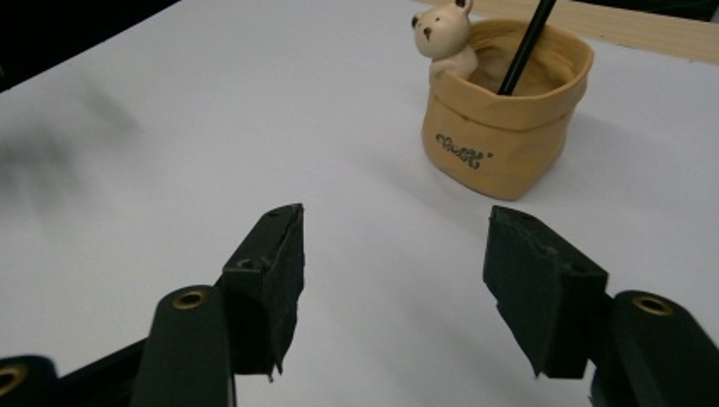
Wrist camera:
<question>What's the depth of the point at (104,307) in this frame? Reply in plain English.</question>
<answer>Roughly 236 mm.</answer>
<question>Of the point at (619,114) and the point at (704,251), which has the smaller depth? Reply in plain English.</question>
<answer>Looks like the point at (704,251).</answer>
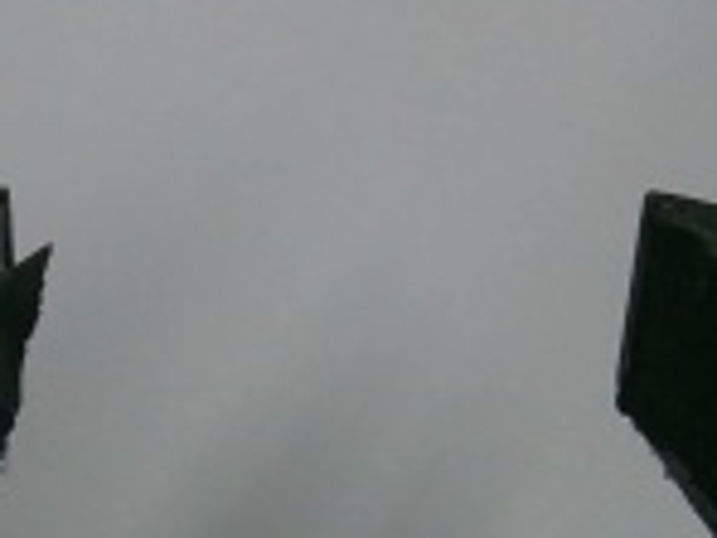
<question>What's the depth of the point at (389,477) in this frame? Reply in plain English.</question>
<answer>Roughly 203 mm.</answer>
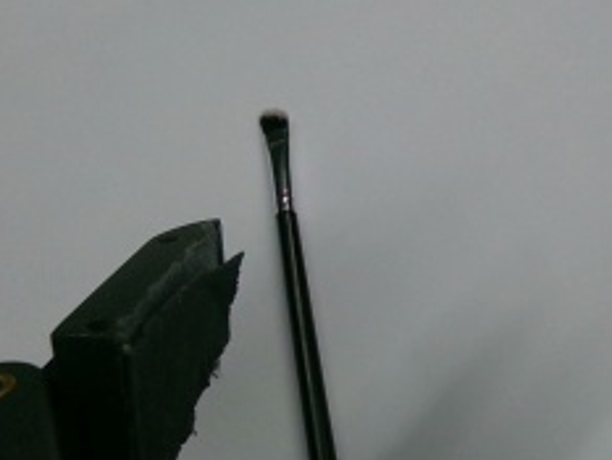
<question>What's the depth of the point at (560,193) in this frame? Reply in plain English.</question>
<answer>Roughly 208 mm.</answer>
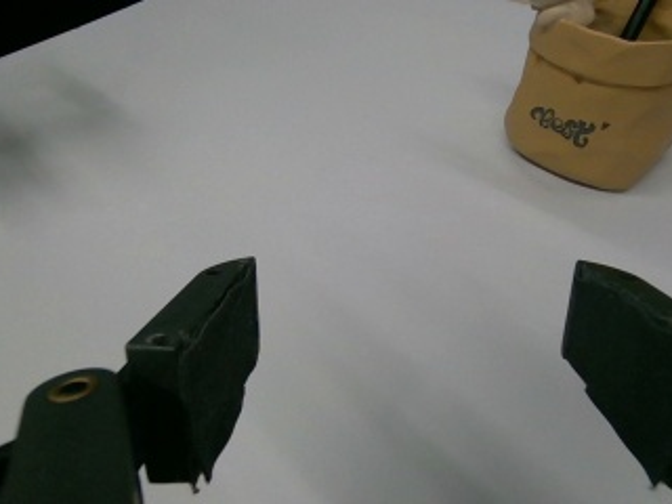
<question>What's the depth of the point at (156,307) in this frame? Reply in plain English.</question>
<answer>Roughly 228 mm.</answer>
